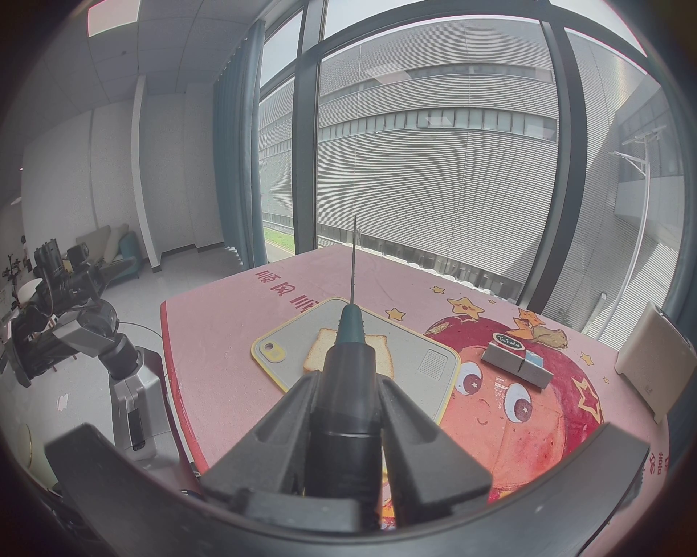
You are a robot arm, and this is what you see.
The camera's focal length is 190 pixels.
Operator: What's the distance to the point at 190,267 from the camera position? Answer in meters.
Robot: 2.256 meters
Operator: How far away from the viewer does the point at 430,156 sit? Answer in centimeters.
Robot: 73.9 centimeters
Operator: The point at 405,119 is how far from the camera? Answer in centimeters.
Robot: 73.4 centimeters
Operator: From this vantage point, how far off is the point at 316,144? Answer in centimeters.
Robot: 117.1 centimeters
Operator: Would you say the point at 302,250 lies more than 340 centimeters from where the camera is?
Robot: no
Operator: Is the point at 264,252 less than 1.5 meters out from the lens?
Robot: no
